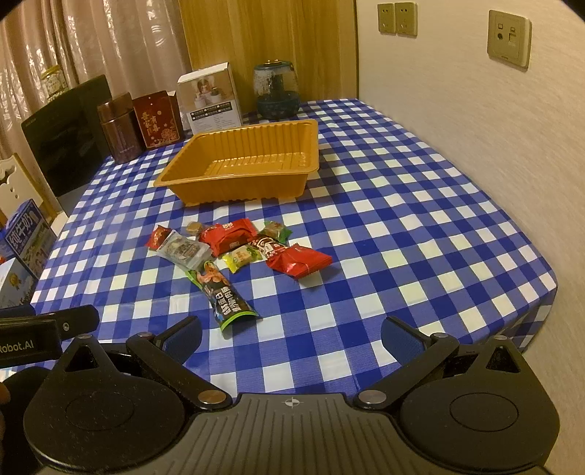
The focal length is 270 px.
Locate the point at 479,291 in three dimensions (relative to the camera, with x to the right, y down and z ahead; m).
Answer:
(0.228, 0.047, 0.274)

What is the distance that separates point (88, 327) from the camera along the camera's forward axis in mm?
145

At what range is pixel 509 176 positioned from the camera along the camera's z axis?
0.333 meters

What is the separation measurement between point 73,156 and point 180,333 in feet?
3.587

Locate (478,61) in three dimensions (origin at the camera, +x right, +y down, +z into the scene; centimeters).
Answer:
(31.7, -32.6, 29.6)

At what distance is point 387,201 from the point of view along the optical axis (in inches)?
16.07

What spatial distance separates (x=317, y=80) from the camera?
737mm

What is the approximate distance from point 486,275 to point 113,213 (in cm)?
65.9

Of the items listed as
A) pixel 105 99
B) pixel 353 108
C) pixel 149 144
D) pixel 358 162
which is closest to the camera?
pixel 358 162

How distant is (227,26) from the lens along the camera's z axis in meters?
0.555

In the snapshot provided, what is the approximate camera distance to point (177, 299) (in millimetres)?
321

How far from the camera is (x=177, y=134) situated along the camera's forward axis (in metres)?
0.665

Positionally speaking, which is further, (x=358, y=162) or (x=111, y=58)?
(x=111, y=58)

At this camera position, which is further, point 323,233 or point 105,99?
point 105,99

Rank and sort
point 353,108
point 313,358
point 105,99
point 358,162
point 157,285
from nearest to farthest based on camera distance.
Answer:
point 313,358
point 157,285
point 358,162
point 353,108
point 105,99

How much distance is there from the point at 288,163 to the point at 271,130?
83 mm

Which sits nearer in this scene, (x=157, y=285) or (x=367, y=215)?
(x=157, y=285)

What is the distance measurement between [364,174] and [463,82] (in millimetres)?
275

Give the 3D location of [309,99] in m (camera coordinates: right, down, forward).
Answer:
(0.056, -0.492, 0.780)

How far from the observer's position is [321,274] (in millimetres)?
325

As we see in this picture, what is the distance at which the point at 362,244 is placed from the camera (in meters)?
0.351

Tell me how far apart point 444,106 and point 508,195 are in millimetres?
227

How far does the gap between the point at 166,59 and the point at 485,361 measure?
1.762 metres
